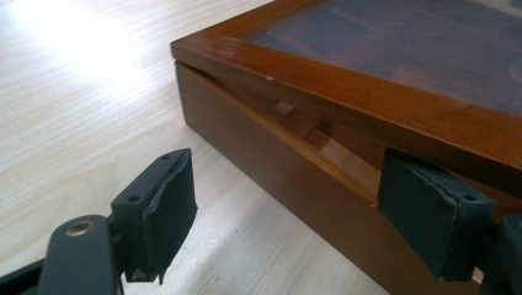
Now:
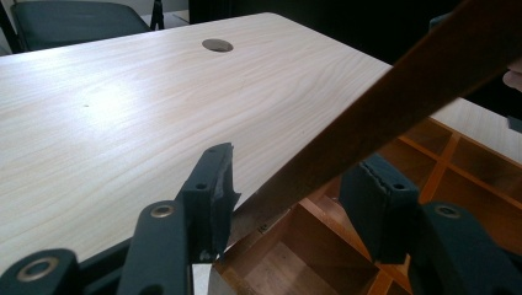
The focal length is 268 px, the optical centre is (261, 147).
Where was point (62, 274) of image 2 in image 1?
on the gripper
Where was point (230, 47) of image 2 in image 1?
out of view
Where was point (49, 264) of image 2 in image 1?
on the gripper
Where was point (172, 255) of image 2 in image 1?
on the gripper
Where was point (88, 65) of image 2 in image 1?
out of view
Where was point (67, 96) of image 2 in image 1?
out of view
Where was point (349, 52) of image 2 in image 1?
out of view
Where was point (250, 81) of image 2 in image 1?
out of view
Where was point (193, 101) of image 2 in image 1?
out of view
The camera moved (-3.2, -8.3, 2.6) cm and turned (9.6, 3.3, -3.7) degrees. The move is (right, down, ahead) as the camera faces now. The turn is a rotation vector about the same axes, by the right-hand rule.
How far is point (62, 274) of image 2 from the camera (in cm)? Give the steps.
Match in image 1: it moves with the camera, so can't triangulate
Estimated depth ≈ 5.1 cm
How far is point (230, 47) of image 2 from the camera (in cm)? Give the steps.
Match in image 1: out of view, so can't triangulate
Estimated depth ≈ 43.2 cm
